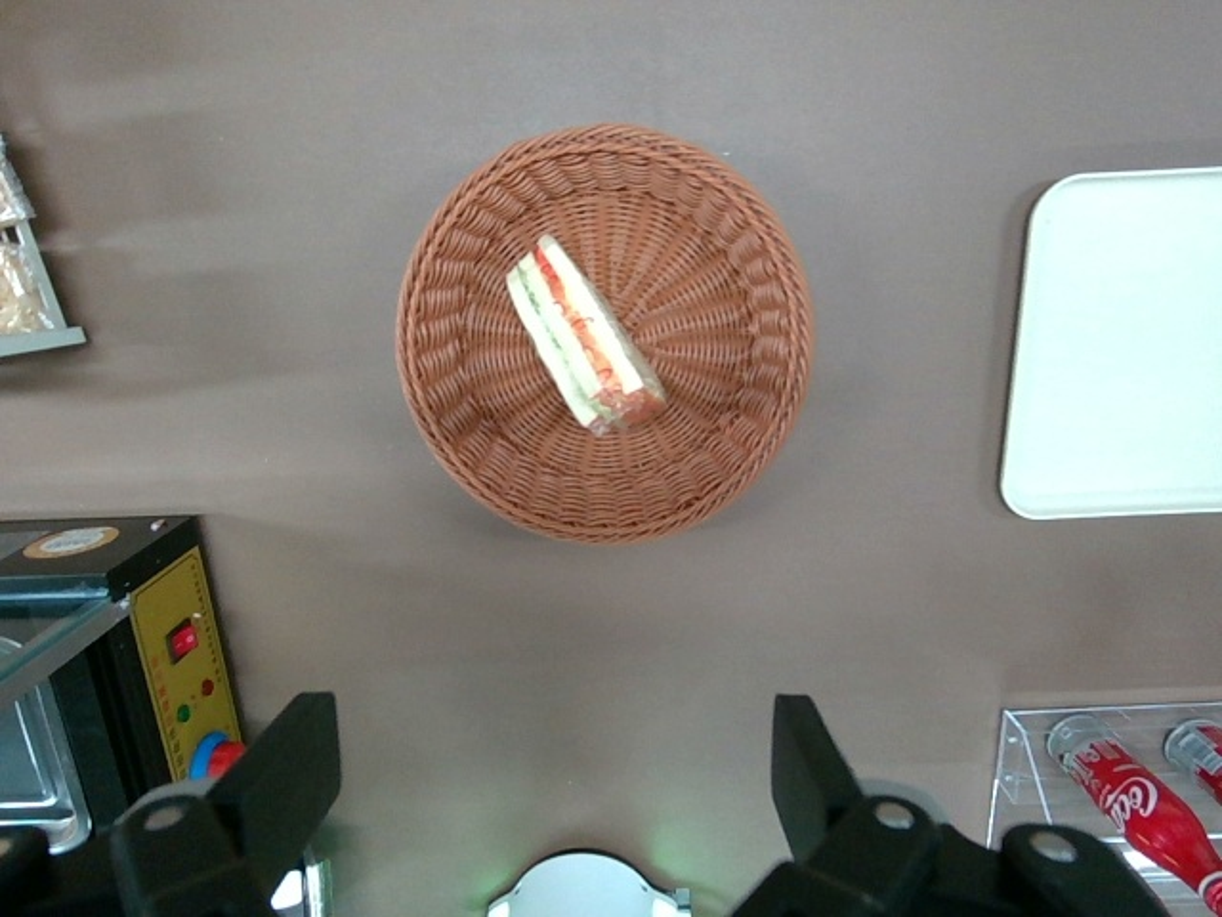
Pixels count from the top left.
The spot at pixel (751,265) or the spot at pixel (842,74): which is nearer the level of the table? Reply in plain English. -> It's the spot at pixel (842,74).
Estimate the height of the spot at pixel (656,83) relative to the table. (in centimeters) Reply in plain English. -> Its height is 0.0 cm.
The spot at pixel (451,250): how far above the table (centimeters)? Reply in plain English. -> It's 4.0 cm up.
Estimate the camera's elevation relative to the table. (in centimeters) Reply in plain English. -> The camera is at 57.9 cm.
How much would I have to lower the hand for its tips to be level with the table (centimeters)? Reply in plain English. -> The tips are 43.8 cm up.
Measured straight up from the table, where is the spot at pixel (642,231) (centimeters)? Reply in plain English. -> Its height is 1.6 cm.
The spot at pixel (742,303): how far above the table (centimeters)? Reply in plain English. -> It's 1.5 cm up.
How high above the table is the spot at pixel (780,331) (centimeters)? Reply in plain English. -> Its height is 4.3 cm.
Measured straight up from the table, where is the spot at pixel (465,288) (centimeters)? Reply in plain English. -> It's 1.5 cm up.
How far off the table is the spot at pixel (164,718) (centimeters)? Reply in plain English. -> It's 10.4 cm up.
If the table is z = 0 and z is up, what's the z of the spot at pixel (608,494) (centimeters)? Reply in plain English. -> It's 2.3 cm up.
